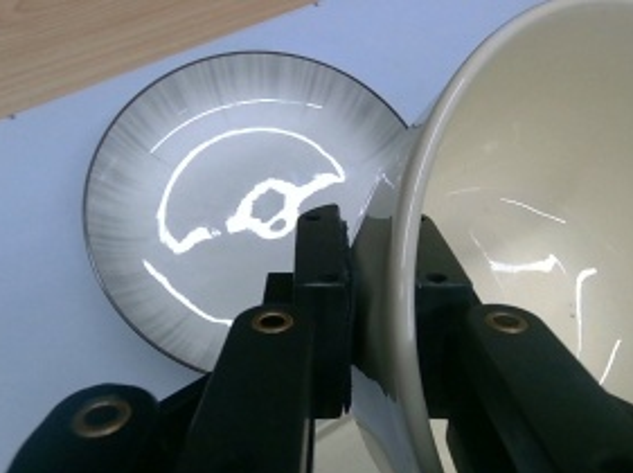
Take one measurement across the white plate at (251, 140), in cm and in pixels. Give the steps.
True size ≈ 17.1 cm
Opposite edges: (108, 294), (341, 75)
Size in the image = √((341 - 108)² + (294 - 75)²) = 320 px
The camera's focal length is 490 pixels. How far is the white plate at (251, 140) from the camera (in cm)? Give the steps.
Depth = focal length · true size / size in the image = 490 · 17.1 / 320 = 26.2 cm
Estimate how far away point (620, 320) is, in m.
0.160
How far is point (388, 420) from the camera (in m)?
0.082
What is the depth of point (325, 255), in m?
0.093
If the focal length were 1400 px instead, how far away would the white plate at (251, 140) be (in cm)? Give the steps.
Depth = focal length · true size / size in the image = 1400 · 17.1 / 320 = 74.8 cm
